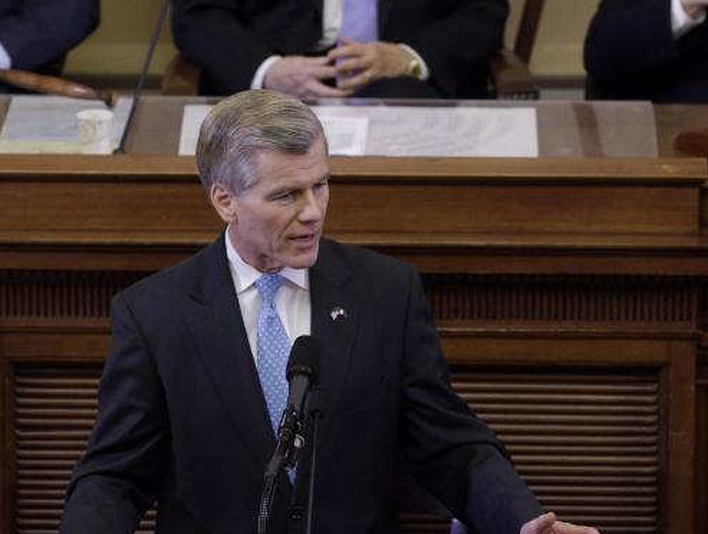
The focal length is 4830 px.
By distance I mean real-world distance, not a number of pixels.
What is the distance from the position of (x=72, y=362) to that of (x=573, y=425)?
858 mm

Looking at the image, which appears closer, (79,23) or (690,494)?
(690,494)

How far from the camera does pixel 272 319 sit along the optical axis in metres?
7.13

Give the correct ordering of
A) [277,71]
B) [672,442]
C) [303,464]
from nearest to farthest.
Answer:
[303,464] → [672,442] → [277,71]

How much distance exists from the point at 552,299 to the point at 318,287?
114cm

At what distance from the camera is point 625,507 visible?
8216 millimetres

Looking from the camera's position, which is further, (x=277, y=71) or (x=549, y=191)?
(x=277, y=71)

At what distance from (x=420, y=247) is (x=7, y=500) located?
2.70 ft

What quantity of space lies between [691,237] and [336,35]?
3.19 metres

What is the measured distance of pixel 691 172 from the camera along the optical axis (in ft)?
26.5

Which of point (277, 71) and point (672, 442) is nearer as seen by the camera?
point (672, 442)

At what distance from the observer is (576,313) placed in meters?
8.20

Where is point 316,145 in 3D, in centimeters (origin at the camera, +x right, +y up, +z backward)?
(-5, 17, -685)

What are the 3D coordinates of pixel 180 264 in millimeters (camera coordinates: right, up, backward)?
(-260, 3, -7215)

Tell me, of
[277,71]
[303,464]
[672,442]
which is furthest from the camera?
[277,71]

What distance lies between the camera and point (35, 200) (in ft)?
26.8

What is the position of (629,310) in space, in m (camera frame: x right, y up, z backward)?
(0.47, -0.07, -8.16)

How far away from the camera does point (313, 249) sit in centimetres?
691

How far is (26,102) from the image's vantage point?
9.49 m

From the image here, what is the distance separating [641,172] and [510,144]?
27.7 inches

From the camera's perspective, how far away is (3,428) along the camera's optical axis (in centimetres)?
818

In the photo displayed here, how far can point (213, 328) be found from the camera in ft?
23.1

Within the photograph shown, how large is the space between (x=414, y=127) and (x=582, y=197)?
0.90 metres
